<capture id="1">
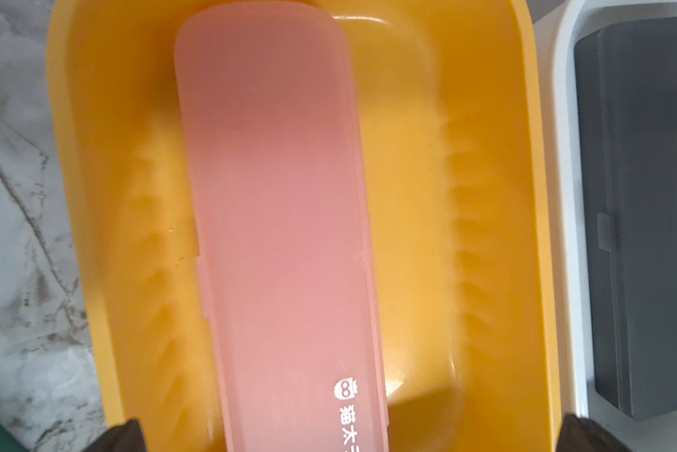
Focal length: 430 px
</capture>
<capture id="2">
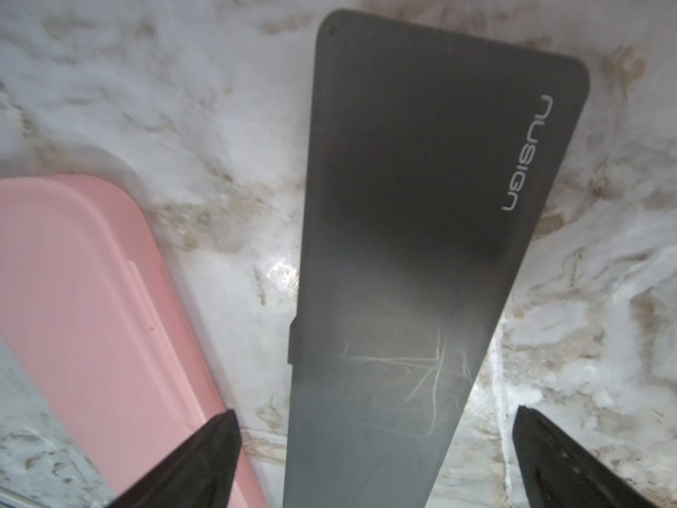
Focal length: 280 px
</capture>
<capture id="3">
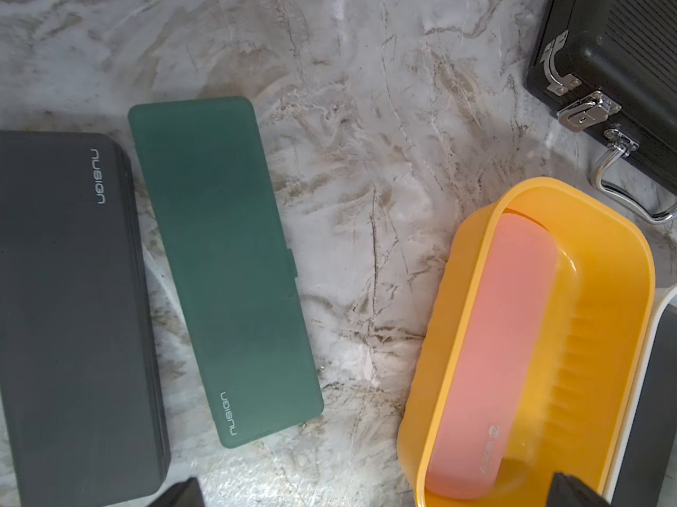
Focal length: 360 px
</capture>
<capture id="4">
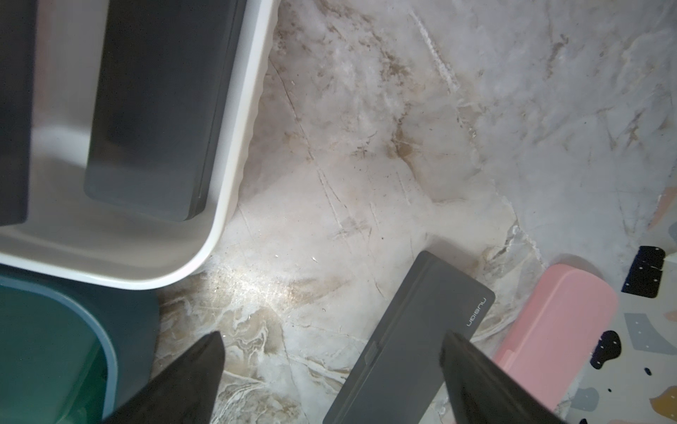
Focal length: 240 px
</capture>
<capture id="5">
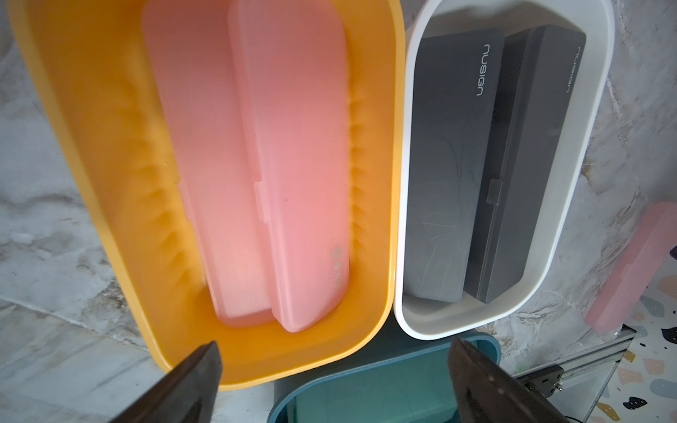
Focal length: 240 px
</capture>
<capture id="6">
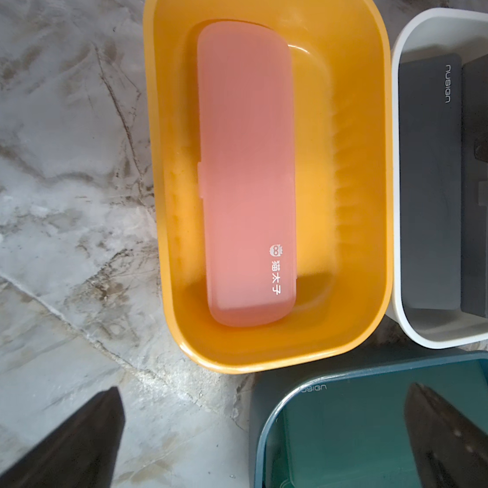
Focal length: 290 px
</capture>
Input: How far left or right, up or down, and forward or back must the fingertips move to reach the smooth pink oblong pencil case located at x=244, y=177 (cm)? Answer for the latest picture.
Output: 2 centimeters to the left, 2 centimeters up and 16 centimeters forward, relative to the hand.
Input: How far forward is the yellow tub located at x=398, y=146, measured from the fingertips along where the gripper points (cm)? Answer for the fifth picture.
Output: I'd say 8 centimeters.
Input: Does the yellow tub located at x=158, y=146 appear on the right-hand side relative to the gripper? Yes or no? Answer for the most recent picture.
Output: No
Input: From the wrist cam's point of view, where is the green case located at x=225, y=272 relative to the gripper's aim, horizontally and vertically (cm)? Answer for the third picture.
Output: About 9 centimeters to the left and 0 centimeters up.
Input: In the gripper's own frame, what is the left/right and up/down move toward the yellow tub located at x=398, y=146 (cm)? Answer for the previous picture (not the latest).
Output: Translate 4 centimeters to the right and 6 centimeters up.
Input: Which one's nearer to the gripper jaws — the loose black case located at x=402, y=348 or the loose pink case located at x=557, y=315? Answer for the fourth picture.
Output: Go with the loose black case.
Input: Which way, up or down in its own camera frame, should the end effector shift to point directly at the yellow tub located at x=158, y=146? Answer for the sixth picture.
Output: Up, as the camera sees it.
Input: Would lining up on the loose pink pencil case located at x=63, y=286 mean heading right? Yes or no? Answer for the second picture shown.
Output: No
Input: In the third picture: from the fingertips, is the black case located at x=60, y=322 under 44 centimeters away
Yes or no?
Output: Yes
